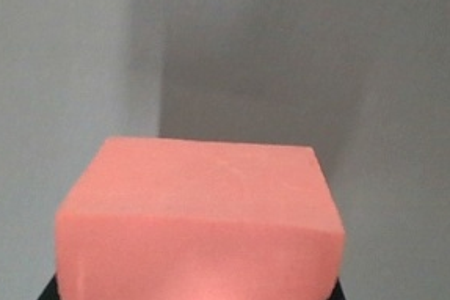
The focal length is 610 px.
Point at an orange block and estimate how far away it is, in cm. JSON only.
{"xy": [201, 248], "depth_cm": 12.9}
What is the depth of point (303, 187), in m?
0.154
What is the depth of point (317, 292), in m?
0.132
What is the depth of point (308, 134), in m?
0.230
